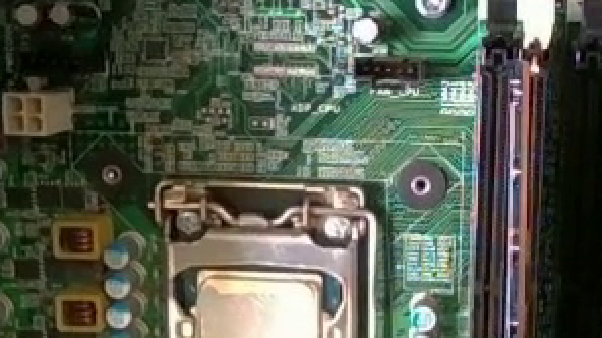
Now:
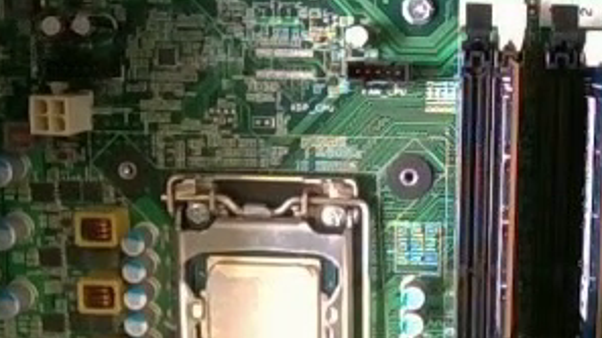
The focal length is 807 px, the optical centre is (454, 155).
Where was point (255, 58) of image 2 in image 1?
[252, 52]
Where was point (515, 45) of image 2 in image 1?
[541, 43]
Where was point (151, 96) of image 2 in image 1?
[138, 94]
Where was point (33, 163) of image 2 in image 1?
[9, 166]
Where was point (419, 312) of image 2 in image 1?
[430, 334]
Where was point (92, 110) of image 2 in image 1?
[73, 109]
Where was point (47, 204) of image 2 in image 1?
[24, 211]
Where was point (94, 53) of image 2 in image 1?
[75, 46]
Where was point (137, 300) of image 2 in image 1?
[121, 317]
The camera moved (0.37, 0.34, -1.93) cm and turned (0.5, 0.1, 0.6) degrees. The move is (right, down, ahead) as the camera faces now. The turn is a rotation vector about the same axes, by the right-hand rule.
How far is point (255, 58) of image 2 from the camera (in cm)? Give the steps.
Same point in image 1: (252, 52)
Lens distortion: small
Without the rotation = (252, 52) rotated by (-0.5, -0.1, -0.6) degrees = (250, 61)
Shift in x = 250 − 255 = -5 px, too small to triangulate
Depth ≈ 20.9 cm
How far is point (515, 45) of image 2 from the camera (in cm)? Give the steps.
Same point in image 1: (541, 43)
Lens distortion: small
Without the rotation = (541, 43) rotated by (-0.5, -0.1, -0.6) degrees = (538, 49)
Shift in x = 538 − 515 = 23 px
Pixels from centre = 538 − 454 = 84 px
Depth = (focal length × move right − pixels from centre × move ahead) ÷ shift = (807 × 0.37 − 84 × (-1.93)) ÷ 23 = (298.59 − (-162.12)) ÷ 23 = 460.71 ÷ 23 = 20.0 cm
